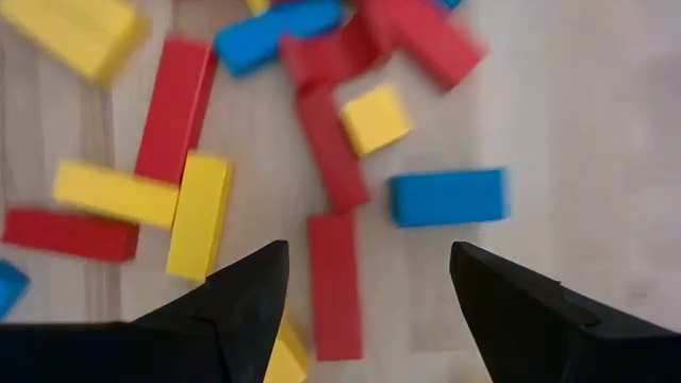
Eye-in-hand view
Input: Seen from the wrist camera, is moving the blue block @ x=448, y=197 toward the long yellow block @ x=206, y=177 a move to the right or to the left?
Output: Left.
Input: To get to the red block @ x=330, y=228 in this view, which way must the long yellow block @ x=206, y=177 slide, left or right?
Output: Right.
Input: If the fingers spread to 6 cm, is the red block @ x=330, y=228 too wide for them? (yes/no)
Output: No.
